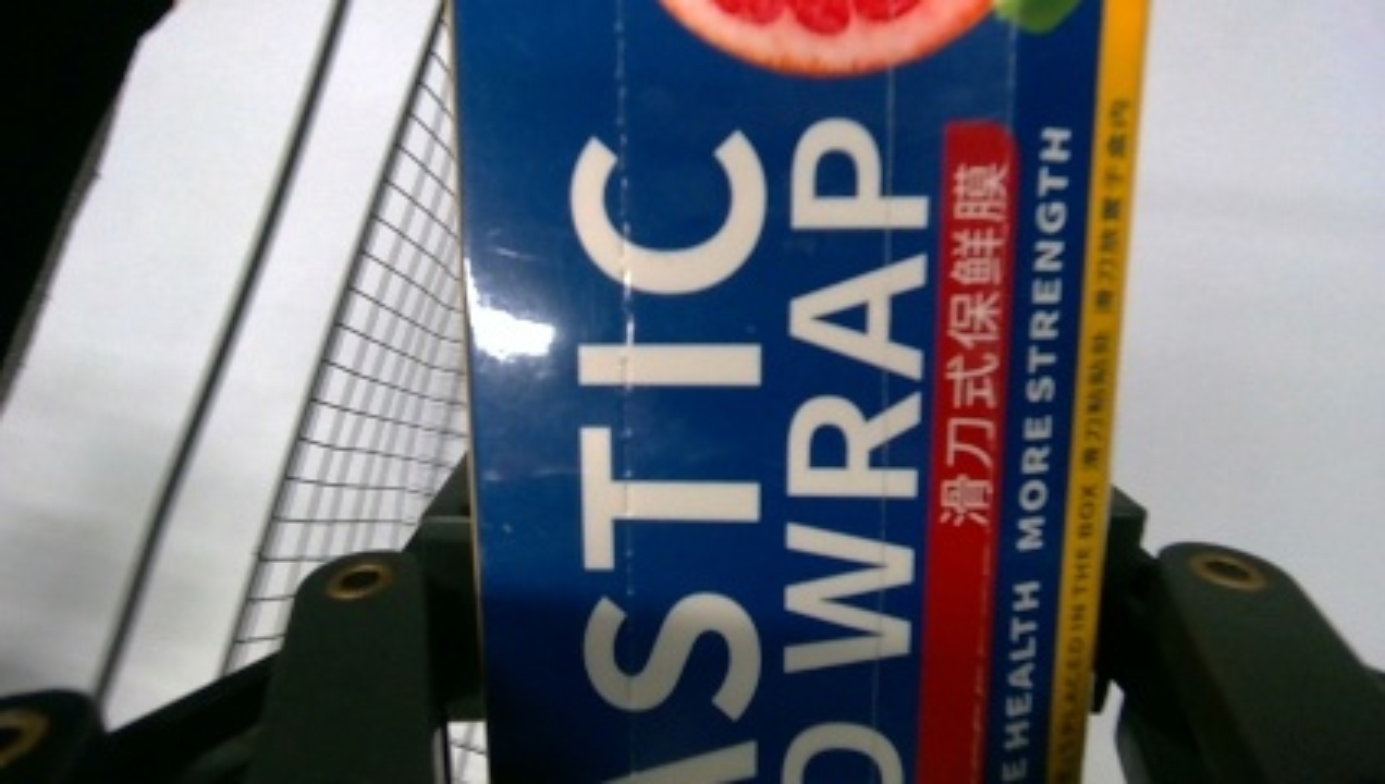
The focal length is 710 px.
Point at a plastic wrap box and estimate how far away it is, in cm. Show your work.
Position in the image: (769, 426)
Edges: (468, 392), (1115, 392)
Size in the image = 1115 - 468 = 647 px
Actual size ≈ 5.7 cm
Depth = focal length · actual size / size in the image = 710 · 5.7 / 647 = 6.3 cm
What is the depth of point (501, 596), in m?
0.066
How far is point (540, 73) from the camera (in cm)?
5.9
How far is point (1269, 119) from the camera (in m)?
0.268
